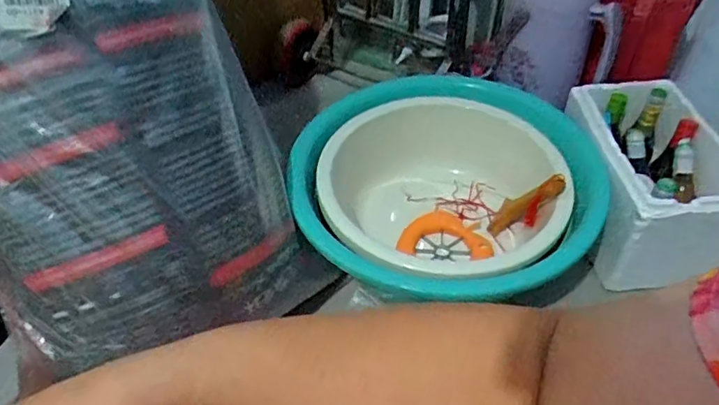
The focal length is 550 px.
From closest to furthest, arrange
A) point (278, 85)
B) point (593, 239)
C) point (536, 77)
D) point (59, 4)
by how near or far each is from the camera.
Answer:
point (59, 4) < point (593, 239) < point (536, 77) < point (278, 85)

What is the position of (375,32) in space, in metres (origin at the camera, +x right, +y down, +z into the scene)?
(0.036, -0.391, 1.268)

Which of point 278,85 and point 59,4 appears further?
point 278,85

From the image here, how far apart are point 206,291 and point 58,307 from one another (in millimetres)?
159

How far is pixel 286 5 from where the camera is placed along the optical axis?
1255 mm

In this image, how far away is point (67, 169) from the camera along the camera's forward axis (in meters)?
0.578

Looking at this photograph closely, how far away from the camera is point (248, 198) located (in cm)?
69.0

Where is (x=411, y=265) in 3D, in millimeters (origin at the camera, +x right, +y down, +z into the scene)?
(69, 83, 728)

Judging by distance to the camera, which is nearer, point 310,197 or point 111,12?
point 111,12

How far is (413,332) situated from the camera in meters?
0.309

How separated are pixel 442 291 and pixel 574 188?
0.845 ft

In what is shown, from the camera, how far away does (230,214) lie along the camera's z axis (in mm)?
672

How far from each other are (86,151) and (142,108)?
73mm

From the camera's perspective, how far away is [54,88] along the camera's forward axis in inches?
22.15

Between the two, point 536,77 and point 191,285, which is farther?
point 536,77

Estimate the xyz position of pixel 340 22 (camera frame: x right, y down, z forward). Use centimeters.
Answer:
(-4.4, -41.0, 125.8)

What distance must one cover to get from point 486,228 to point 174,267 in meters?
0.491

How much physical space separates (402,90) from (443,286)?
49.2cm

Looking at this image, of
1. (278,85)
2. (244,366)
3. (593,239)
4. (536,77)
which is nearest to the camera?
(244,366)

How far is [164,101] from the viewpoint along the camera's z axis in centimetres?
61.3

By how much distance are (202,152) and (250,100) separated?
0.458ft

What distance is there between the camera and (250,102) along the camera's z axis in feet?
2.471

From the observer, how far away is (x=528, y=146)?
1.006 metres
